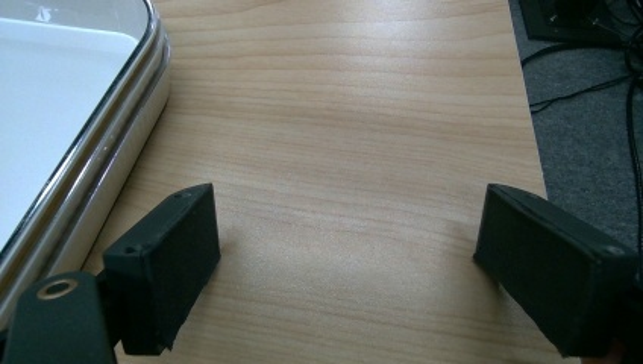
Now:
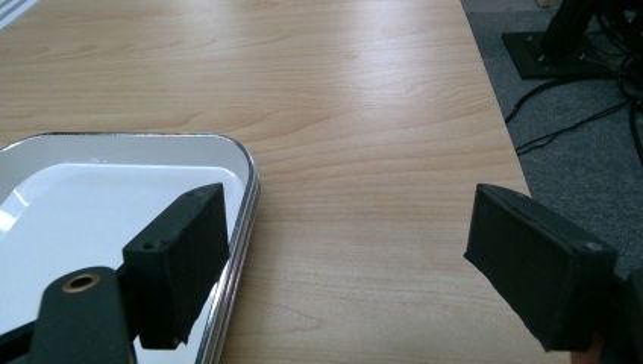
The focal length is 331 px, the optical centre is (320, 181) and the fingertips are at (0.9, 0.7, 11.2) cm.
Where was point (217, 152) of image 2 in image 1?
[119, 11]
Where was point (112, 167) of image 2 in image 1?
out of view
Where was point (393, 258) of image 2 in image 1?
[339, 174]
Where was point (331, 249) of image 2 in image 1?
[258, 155]
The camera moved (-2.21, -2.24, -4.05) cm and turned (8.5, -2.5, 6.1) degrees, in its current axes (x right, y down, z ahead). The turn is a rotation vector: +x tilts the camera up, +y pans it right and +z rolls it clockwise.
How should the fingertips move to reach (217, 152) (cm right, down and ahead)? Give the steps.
Match in image 1: (119, 11)
Lens distortion: small
With the camera's turn undone = (119, 11) rotated by (-8.5, 2.5, -6.1) degrees = (136, 92)
Disparity in x = 136 - 217 = -81 px
Pixels from centre = 136 - 320 = -184 px
Depth = (focal length * move right - pixels from centre * move ahead) / disparity = (331 * (-2.21) - (-184) * (-4.05)) / (-81) = (-731.51 - 745.2) / (-81) = -1476.71 / (-81) = 18.2 cm
Right of the camera = (x - centre x) * depth / focal length = (217 - 320) * 18.2 / 331 = -5.7 cm
Down from the camera = (y - centre y) * depth / focal length = (152 - 181) * 18.2 / 331 = -1.6 cm
Offset = (right, down, depth) - fingertips = (-5.7, -1.6, 18.2) - (0.9, 0.7, 11.2) = (-6.6, -2.3, 7.0) cm
Between the fingers? no
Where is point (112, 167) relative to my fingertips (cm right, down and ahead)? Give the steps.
Match in image 1: out of view, so can't triangulate
Estimated depth: about 19.7 cm
Right of the camera = (x - centre x) * depth / focal length = (112 - 320) * 19.7 / 331 = -12.4 cm
Down from the camera = (y - centre y) * depth / focal length = (167 - 181) * 19.7 / 331 = -0.8 cm
Offset = (right, down, depth) - fingertips = (-12.4, -0.8, 19.7) - (0.9, 0.7, 11.2) = (-13.3, -1.5, 8.5) cm
Between the fingers? no
